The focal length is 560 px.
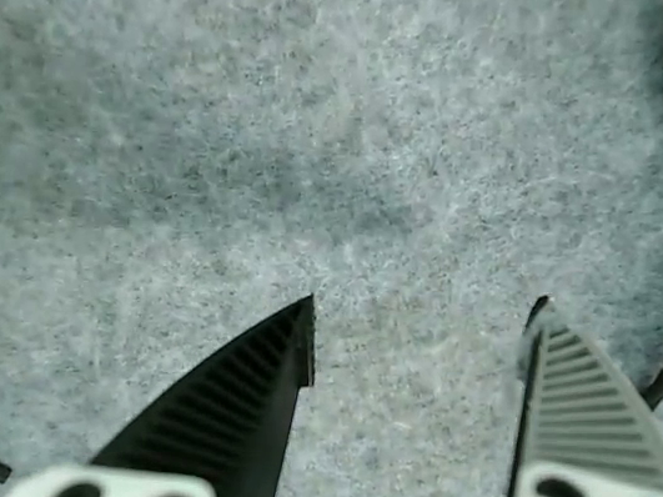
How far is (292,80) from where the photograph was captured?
0.401 ft

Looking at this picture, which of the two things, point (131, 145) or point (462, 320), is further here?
point (462, 320)

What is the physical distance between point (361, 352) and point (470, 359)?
0.103ft

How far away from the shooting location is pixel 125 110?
126 mm

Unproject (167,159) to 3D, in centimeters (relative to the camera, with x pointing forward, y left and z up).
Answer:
(13.2, 3.8, 2.1)

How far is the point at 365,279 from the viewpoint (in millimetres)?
149

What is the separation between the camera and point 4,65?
0.121m

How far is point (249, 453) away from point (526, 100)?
3.64 inches

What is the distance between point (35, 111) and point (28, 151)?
1.0 cm

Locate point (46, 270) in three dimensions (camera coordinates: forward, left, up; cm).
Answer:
(14.8, 7.4, -0.6)

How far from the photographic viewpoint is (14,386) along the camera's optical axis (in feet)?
0.557

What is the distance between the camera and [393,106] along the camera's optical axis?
0.410 feet

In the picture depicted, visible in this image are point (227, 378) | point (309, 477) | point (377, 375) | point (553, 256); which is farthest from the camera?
point (309, 477)

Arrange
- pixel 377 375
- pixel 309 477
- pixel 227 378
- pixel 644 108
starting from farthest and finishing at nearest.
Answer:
pixel 309 477 > pixel 377 375 > pixel 644 108 > pixel 227 378

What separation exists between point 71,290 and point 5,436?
65 millimetres

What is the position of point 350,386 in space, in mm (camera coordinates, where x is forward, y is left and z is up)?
(169, -6, -41)

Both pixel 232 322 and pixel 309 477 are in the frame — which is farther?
pixel 309 477

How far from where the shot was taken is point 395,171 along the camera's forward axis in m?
0.133

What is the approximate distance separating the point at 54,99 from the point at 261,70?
0.046 meters

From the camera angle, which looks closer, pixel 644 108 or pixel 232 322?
pixel 644 108

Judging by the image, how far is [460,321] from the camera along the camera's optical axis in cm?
15.6

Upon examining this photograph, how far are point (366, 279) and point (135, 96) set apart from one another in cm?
7.1

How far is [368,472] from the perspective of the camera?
0.189 m
